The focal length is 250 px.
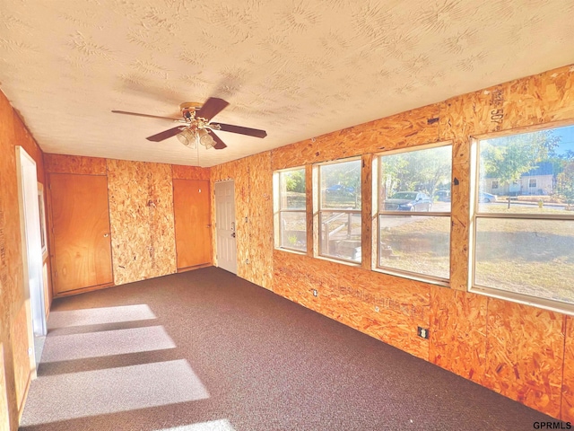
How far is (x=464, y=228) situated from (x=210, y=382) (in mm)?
2643

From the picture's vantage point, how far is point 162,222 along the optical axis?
5594 mm

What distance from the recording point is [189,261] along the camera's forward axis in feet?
19.9

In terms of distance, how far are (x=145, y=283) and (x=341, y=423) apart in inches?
184

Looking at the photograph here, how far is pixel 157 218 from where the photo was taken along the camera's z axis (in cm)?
552

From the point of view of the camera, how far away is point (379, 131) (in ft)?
9.25

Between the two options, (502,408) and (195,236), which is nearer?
(502,408)

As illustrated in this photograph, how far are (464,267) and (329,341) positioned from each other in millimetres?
1606

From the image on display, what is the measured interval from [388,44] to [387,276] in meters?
2.20

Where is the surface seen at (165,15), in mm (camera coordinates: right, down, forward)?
(-583, -957, 1210)

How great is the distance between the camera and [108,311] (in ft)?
12.7

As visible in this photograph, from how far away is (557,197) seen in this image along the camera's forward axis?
6.11 ft

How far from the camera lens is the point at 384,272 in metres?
2.86

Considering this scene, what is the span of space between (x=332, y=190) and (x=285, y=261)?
56.8 inches

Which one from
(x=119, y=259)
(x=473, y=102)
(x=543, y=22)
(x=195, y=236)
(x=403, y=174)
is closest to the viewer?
(x=543, y=22)

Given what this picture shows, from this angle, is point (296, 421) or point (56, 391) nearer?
point (296, 421)

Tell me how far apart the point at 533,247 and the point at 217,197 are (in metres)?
5.53

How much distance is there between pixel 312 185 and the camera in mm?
3684

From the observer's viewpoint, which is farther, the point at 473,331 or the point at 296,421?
the point at 473,331

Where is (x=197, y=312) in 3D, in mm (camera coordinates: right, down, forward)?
(-1325, 1432, 3748)

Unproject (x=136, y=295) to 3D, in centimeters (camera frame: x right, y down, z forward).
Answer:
(-266, 142, 448)

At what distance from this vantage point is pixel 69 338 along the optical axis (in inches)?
120

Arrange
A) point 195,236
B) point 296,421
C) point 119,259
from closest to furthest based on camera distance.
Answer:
point 296,421
point 119,259
point 195,236
